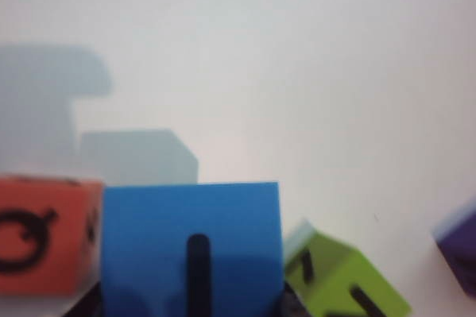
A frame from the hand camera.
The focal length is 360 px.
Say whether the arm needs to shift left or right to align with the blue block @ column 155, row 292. Left
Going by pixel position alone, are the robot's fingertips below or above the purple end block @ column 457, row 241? Below
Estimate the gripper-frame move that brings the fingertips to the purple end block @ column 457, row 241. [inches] Right: 6.5 in; down: 3.8 in; forward: 4.9 in
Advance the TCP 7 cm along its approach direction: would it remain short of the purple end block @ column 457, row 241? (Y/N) Y
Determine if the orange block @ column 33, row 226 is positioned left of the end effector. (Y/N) Y
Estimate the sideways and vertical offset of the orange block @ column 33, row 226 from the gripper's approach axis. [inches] Left: 3.0 in; down: 1.1 in
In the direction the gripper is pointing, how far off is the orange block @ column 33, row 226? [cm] About 5.8 cm
